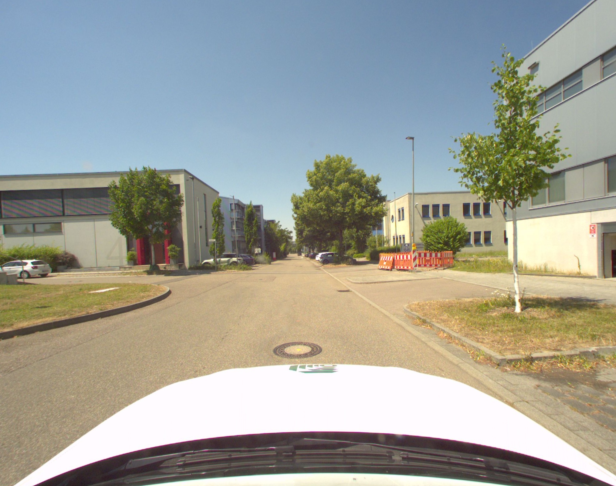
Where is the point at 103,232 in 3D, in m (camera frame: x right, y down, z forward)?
(-19.77, -0.97, 28.56)

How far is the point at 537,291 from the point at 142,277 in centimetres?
2317

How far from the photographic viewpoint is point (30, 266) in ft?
75.2

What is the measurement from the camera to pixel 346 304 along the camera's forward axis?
8.71 m

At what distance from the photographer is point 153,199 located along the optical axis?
904 inches

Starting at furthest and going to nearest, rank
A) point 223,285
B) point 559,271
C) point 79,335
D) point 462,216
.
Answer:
point 462,216 → point 559,271 → point 223,285 → point 79,335

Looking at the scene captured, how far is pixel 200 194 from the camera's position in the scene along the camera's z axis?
3335 centimetres

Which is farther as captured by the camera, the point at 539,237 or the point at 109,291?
the point at 539,237

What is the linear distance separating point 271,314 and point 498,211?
3684 centimetres

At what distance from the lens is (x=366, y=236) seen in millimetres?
40243

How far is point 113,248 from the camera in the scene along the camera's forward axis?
1125 inches

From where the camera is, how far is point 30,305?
8220mm

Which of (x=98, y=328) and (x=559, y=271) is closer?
(x=98, y=328)

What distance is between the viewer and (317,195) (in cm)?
2961

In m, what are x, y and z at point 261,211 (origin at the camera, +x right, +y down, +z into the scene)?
(-10.20, -6.71, 64.34)

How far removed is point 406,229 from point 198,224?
958 inches

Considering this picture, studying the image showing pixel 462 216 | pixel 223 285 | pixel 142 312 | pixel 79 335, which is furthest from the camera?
pixel 462 216

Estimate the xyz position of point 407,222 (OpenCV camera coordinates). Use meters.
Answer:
(11.98, -2.37, 35.39)

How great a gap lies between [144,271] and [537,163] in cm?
2595

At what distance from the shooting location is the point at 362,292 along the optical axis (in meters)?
11.0

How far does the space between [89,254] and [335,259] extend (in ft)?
79.9

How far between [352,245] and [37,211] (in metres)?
42.9

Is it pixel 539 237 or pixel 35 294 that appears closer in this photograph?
pixel 35 294
